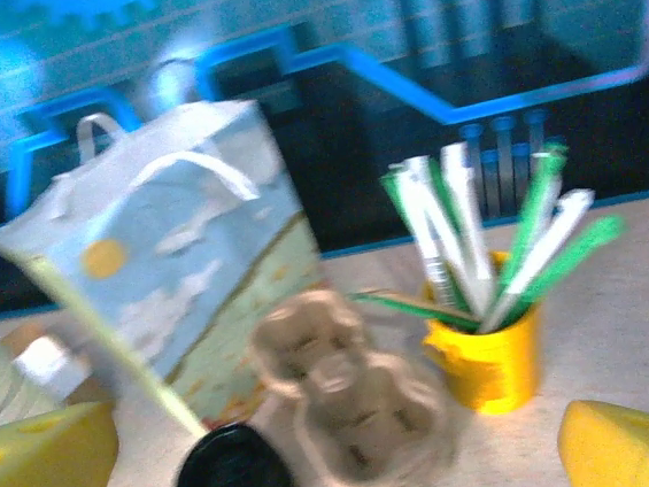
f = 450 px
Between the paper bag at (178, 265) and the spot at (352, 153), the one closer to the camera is the paper bag at (178, 265).
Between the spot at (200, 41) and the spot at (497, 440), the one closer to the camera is the spot at (497, 440).
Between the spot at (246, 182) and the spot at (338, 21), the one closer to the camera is the spot at (246, 182).
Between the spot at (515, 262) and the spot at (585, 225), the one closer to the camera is the spot at (515, 262).
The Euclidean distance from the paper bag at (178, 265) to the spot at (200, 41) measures 274 mm.
